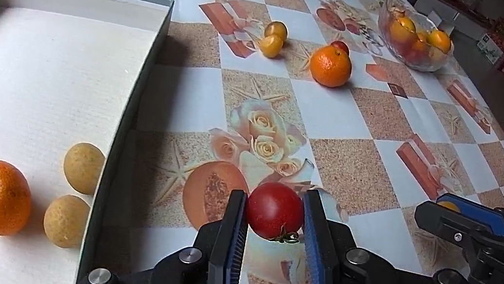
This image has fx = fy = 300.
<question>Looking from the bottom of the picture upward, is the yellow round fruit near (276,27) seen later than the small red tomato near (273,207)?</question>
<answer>yes</answer>
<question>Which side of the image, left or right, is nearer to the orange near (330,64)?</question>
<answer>right</answer>
